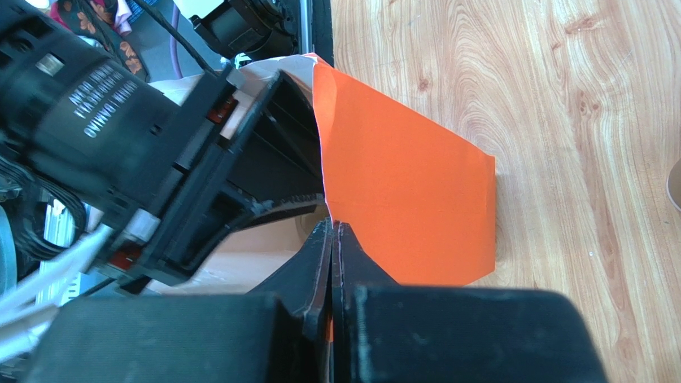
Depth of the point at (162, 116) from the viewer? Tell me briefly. 14.4 centimeters.
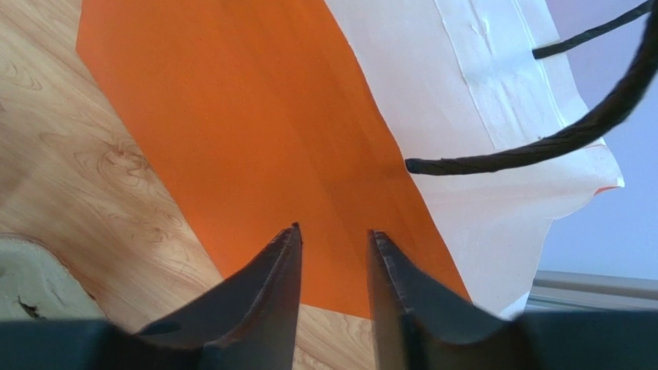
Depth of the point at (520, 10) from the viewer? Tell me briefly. 18.9 centimeters.
